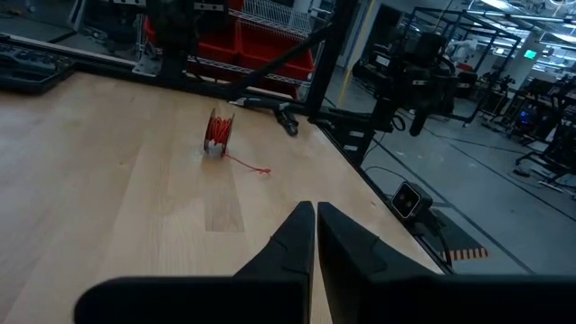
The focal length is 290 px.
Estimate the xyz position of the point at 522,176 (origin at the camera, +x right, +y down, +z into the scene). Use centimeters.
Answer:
(338.0, 20.2, 415.5)

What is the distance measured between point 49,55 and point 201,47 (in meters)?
0.31

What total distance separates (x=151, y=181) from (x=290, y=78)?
57.0cm

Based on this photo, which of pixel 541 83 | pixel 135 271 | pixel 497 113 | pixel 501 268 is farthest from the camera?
pixel 497 113

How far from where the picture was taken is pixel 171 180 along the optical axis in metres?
0.38

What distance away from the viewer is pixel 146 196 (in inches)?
13.54

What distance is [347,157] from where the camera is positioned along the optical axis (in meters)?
0.64

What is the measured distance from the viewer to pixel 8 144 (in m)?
0.35

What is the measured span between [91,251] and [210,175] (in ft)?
0.60

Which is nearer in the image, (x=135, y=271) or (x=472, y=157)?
(x=135, y=271)

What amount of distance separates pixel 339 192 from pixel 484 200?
3208 millimetres

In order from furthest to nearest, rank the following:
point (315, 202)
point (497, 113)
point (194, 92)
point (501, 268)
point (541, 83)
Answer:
point (497, 113) > point (541, 83) > point (501, 268) > point (194, 92) > point (315, 202)

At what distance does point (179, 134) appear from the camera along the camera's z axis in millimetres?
500

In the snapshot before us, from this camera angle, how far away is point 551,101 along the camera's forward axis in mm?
4140

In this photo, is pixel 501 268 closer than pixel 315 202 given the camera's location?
No

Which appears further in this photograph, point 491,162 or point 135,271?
point 491,162

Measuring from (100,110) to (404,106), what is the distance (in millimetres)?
724

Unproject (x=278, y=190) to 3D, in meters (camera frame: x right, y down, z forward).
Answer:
(-0.014, 0.043, 0.441)

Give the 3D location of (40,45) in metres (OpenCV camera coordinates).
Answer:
(-0.540, -0.253, 0.635)

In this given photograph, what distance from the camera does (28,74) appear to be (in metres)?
0.50

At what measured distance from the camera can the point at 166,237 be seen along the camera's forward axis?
0.986ft

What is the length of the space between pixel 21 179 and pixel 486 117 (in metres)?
5.97

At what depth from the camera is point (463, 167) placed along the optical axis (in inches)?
147.04
